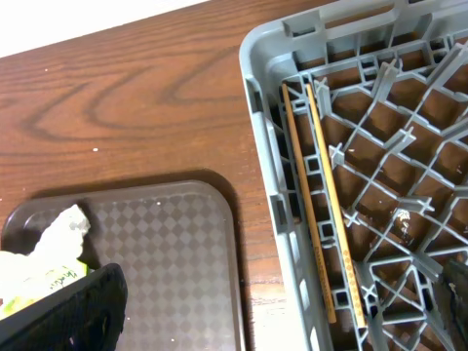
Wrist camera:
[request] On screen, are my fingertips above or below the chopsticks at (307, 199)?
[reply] The fingertips appear below the chopsticks at (307, 199) in the shot.
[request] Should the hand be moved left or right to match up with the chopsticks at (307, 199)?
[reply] The chopsticks at (307, 199)? right.
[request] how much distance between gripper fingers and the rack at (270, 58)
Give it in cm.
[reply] 23.7 centimeters.
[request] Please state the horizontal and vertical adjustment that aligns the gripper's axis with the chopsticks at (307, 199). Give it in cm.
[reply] It's 3.0 centimeters to the right and 8.1 centimeters down in the gripper's frame.
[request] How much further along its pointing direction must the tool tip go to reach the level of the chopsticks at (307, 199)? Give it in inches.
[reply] Roughly 8.0 inches.
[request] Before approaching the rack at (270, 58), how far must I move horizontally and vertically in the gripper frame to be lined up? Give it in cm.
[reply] The in-plane displacement from the gripper axis to the rack at (270, 58) amounts to 0.6 centimeters to the left and 4.7 centimeters up.
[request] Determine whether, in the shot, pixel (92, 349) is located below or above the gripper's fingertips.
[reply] Pixel (92, 349) appears below the gripper's fingertips in the shot.
